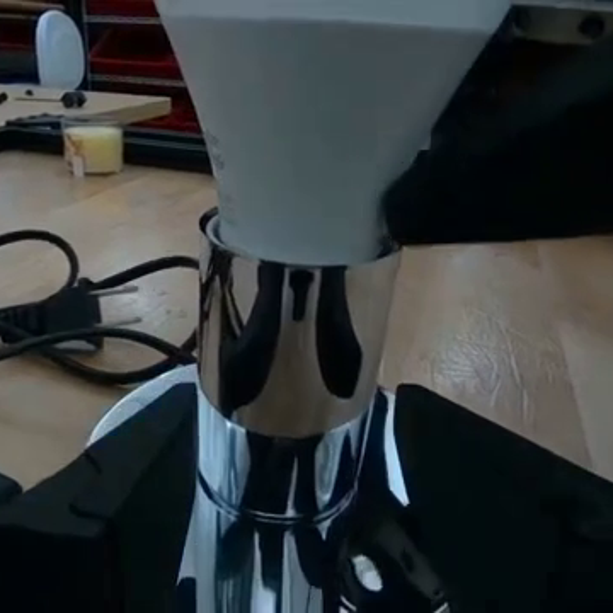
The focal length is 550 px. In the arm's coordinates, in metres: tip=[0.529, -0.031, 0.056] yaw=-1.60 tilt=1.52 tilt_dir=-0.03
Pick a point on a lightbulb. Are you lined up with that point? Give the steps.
Lightbulb: at (326, 77)
Going straight down, the gripper lands at: (268, 596)
Offset right in the image: about -0.004 m
Offset up in the image: about -0.010 m (measured parallel to the ground, though from here the point appears above the landing spot)
Image right, in the arm's axes = (cos(yaw), sin(yaw)) = (cos(-1.60), sin(-1.60)) = (-0.029, -1.000)
Image up, in the arm's axes = (-sin(yaw), cos(yaw)) = (1.000, -0.029)
Move = offset right * image right + offset up * image up = -0.004 * (-0.029, -1.000) + (-0.010) * (1.000, -0.029) = (-0.010, 0.004) m
Goal = tip + move = (0.529, -0.031) + (-0.010, 0.004) = (0.519, -0.027) m
Length of the move = sqrt((-0.010)^2 + 0.004^2) = 0.011 m
Lined up (within 0.02 m)? 0.011 < 0.02, so yes
